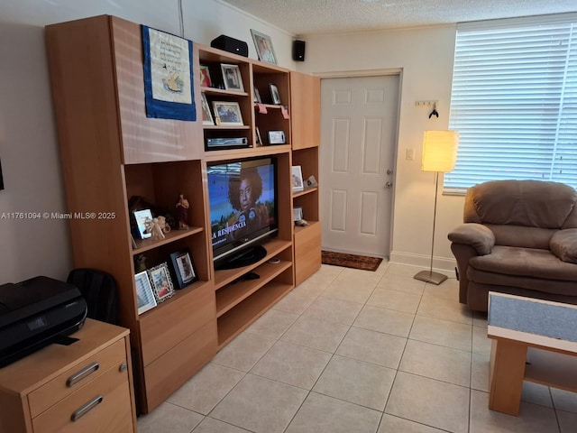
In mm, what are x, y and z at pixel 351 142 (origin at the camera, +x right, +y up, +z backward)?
(683, 801, -4355)

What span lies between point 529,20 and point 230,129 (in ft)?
9.13

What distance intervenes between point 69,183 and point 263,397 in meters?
1.49

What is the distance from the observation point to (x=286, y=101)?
325 centimetres

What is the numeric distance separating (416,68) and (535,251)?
1.99 meters

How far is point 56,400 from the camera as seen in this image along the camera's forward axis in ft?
4.67

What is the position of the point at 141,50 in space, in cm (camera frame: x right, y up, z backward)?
(-67, 75, -182)

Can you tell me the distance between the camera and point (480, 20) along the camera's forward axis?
11.7 ft

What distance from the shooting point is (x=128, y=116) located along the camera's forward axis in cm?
177

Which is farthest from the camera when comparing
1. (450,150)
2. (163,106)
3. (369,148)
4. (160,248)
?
(369,148)

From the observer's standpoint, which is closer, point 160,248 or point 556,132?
point 160,248

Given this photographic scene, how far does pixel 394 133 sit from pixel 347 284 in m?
1.65

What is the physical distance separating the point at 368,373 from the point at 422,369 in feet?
1.11

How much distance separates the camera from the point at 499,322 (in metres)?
2.09

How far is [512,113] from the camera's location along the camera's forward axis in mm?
3672

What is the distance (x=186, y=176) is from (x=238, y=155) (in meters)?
0.46

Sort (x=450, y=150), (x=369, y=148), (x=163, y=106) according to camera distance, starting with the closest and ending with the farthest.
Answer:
(x=163, y=106) < (x=450, y=150) < (x=369, y=148)

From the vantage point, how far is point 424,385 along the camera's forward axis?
2266mm

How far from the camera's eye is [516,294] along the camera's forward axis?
291cm

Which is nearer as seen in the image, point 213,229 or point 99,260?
point 99,260

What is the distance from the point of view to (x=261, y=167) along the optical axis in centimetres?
313

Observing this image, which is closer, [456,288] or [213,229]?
[213,229]

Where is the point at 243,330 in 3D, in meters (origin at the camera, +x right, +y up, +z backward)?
(-0.32, -0.82, -2.88)
